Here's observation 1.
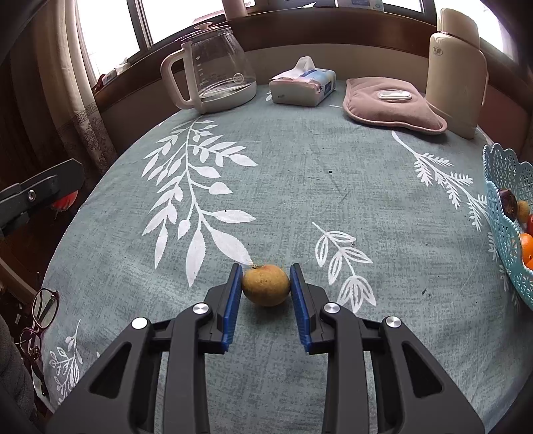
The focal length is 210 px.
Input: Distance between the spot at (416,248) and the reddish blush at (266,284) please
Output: 11.7 centimeters
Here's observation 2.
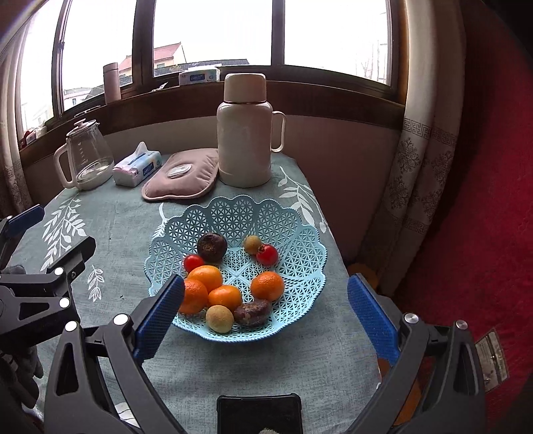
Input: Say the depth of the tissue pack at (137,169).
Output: 43.9 centimeters
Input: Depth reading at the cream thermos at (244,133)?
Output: 38.5 centimeters
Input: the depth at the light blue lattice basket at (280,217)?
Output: 30.1 centimeters
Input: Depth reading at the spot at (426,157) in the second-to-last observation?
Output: 18.1 centimeters
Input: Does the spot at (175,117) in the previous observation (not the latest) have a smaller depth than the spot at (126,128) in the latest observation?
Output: yes
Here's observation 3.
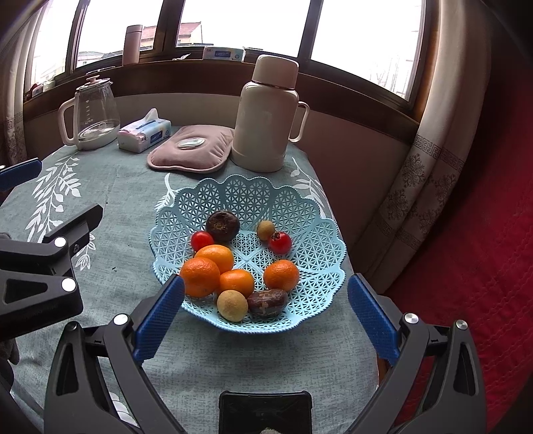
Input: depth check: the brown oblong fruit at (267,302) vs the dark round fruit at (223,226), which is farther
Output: the dark round fruit
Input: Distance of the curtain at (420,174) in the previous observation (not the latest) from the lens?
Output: 61.7 centimeters
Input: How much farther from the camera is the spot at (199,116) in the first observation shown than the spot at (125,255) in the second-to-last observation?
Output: 10.5 centimeters
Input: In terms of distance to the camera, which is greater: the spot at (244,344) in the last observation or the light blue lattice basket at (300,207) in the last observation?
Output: the light blue lattice basket at (300,207) in the last observation
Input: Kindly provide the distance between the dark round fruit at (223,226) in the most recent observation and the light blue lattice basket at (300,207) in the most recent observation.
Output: 11.1 centimeters
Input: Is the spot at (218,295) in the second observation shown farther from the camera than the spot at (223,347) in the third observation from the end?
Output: yes
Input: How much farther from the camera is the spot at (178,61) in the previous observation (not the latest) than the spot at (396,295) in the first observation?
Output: 46.2 centimeters
